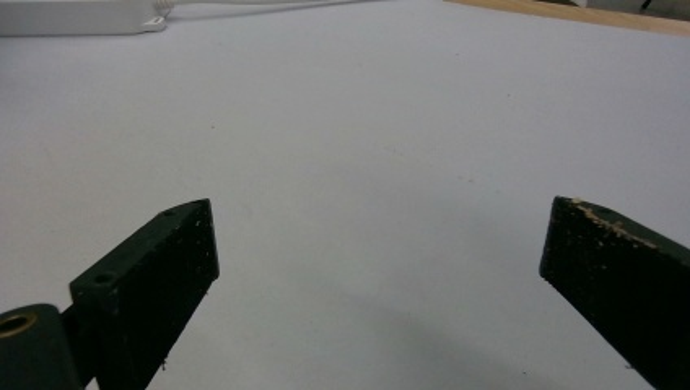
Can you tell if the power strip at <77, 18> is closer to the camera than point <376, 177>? no
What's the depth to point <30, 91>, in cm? 26.8cm
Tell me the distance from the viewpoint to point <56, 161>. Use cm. 21.1cm
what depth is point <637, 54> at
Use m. 0.267m
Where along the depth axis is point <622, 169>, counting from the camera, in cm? 18.7cm
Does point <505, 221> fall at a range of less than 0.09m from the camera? no
